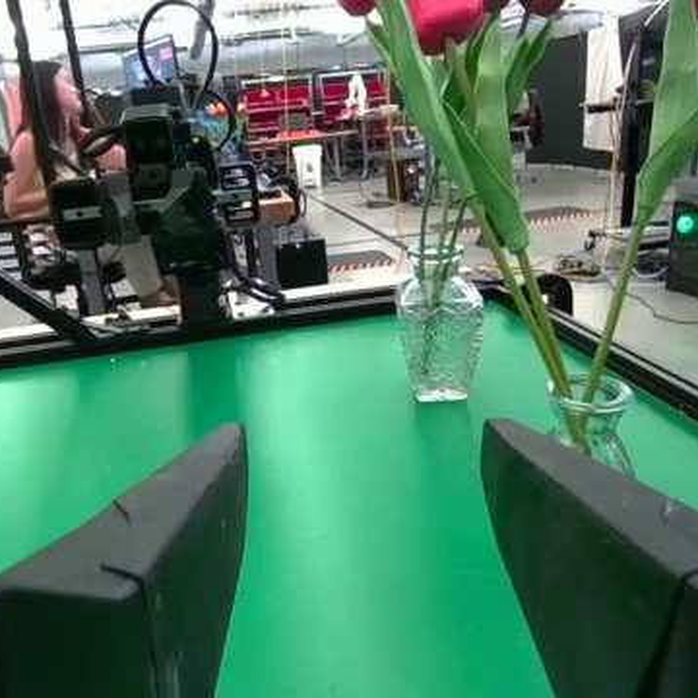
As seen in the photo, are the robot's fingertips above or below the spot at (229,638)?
The robot's fingertips appear above the spot at (229,638) in the photo.
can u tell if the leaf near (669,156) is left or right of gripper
My answer: right.
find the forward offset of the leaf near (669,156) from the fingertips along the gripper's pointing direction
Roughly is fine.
Estimated 21 cm.
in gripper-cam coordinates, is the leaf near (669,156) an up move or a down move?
Camera frame says up.
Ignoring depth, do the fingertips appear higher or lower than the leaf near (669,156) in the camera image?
The fingertips are lower in the camera image.
